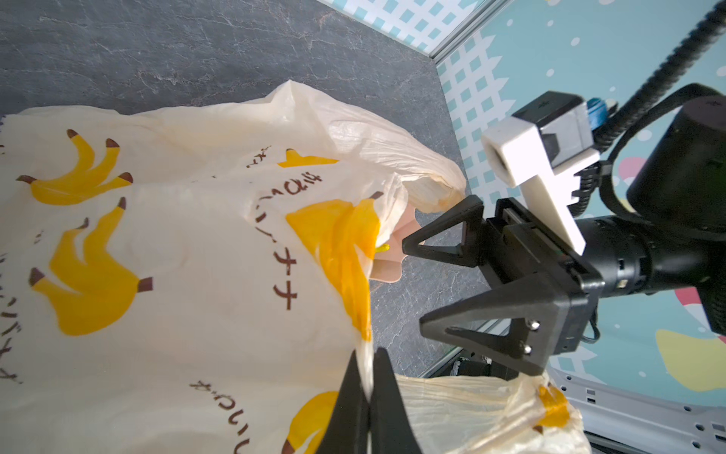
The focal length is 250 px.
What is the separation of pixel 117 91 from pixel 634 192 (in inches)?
19.09

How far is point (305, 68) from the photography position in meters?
0.452

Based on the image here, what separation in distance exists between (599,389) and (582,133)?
39.3 centimetres

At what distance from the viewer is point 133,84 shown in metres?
0.290

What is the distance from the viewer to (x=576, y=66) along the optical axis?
561 mm

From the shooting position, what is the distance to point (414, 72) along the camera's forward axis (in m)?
0.684

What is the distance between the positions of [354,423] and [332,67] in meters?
0.545

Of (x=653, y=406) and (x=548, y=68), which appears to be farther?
(x=548, y=68)

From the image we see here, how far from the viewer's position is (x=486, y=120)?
0.717 metres

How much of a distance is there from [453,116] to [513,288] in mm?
750

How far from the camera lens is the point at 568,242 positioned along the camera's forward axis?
16.4 centimetres

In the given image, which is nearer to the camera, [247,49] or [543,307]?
[543,307]

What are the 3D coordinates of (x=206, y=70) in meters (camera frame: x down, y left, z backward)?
(-0.190, 0.220, -0.345)

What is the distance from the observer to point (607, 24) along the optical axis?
519 mm

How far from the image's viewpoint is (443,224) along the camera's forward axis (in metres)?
0.221

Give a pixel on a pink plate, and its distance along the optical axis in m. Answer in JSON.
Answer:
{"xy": [393, 266], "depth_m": 0.397}

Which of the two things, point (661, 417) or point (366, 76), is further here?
point (366, 76)

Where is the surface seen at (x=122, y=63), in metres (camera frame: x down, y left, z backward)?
(-0.166, 0.279, -0.289)
